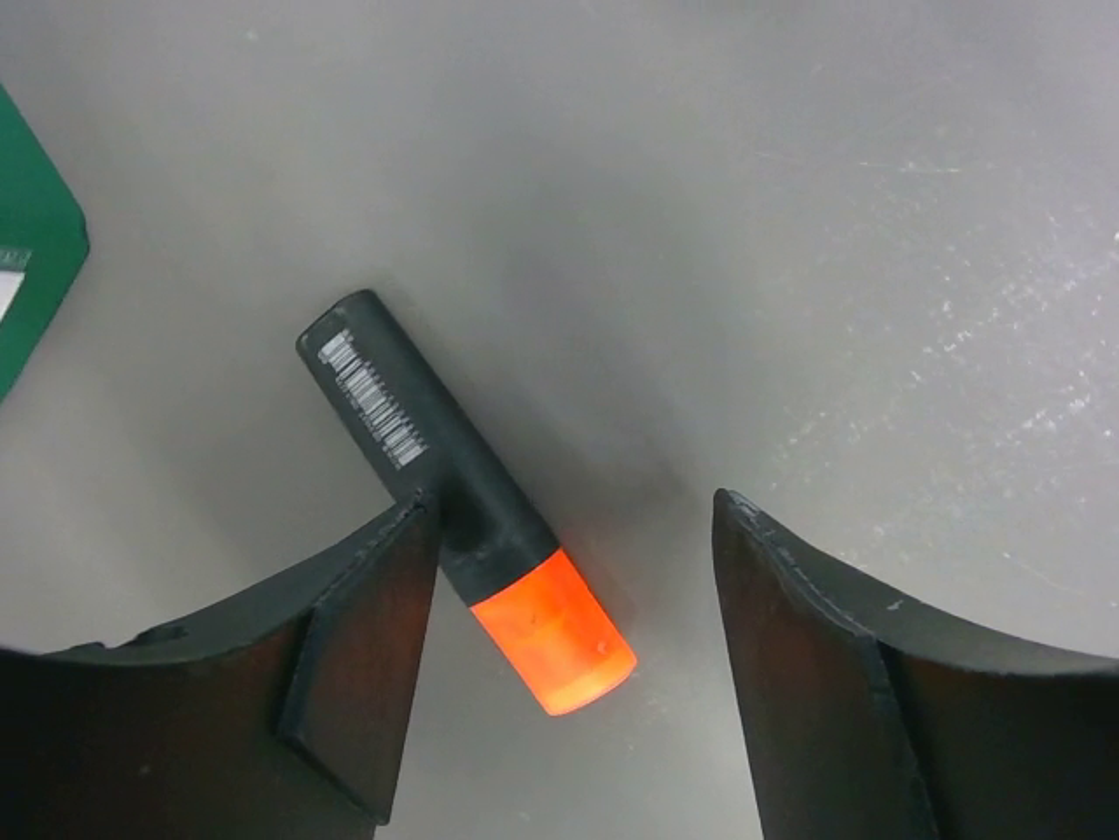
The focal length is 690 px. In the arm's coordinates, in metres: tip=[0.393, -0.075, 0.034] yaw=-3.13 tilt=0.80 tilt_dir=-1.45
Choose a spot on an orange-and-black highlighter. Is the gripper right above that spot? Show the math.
Orange-and-black highlighter: pixel (458, 494)
Spot straight below the gripper: (580, 497)
Offset right in the picture ≈ -0.025 m
Offset up in the picture ≈ 0.003 m
Picture right, in the arm's axes = (cos(yaw), sin(yaw)) = (cos(-3.13), sin(-3.13)) = (-1.000, -0.012)
Picture up, in the arm's axes = (-sin(yaw), cos(yaw)) = (0.012, -1.000)
Move = offset right × picture right + offset up × picture up = -0.025 × (-1.000, -0.012) + 0.003 × (0.012, -1.000) = (0.025, -0.003) m
Goal = tip + move = (0.393, -0.075) + (0.025, -0.003) = (0.418, -0.078) m
Distance to move = √(0.025² + (-0.003)²) = 0.025 m
Lined up (within 0.02 m)? 0.025 ≥ 0.02, so no
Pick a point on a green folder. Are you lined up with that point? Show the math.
Green folder: pixel (32, 263)
Spot straight below the gripper: (580, 497)
Offset right in the picture ≈ -0.124 m
Offset up in the picture ≈ 0.055 m
Picture right, in the arm's axes = (cos(yaw), sin(yaw)) = (cos(-3.13), sin(-3.13)) = (-1.000, -0.012)
Picture up, in the arm's axes = (-sin(yaw), cos(yaw)) = (0.012, -1.000)
Move = offset right × picture right + offset up × picture up = -0.124 × (-1.000, -0.012) + 0.055 × (0.012, -1.000) = (0.125, -0.054) m
Goal = tip + move = (0.393, -0.075) + (0.125, -0.054) = (0.518, -0.129) m
Distance to move = √(0.125² + (-0.054)²) = 0.136 m
Lined up (within 0.02 m)? 0.136 ≥ 0.02, so no
